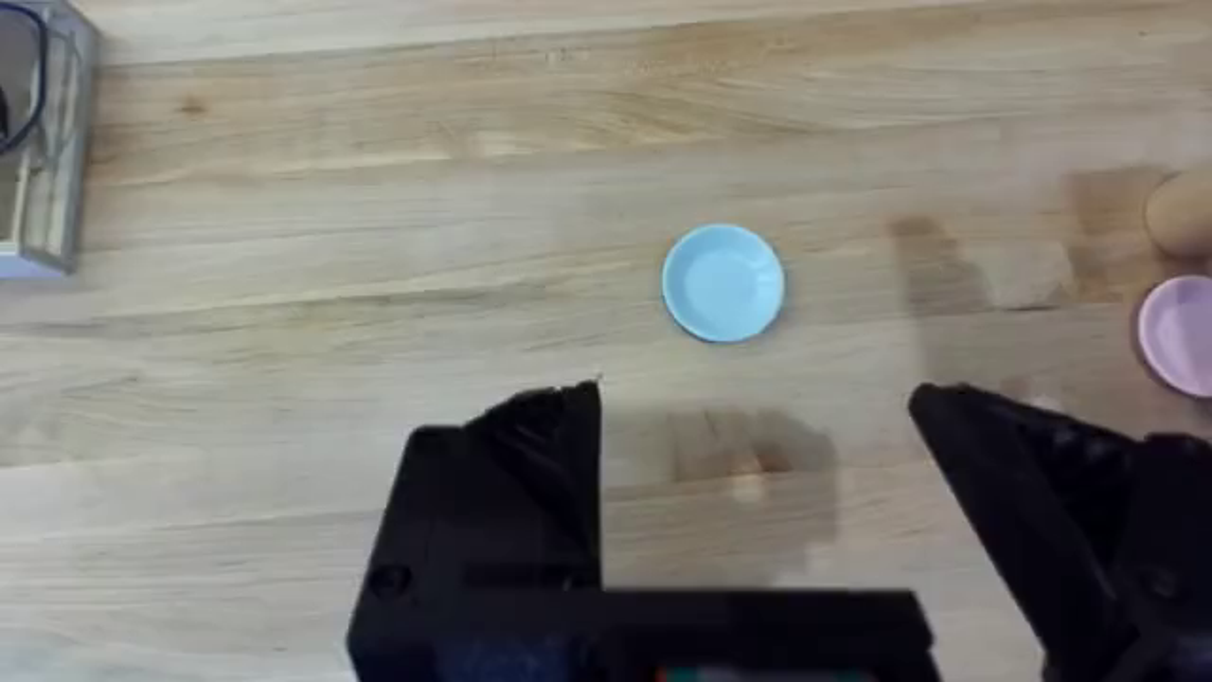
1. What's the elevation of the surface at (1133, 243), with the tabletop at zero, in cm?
It's 0.0 cm up.
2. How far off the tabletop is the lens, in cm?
The camera is at 44.5 cm.
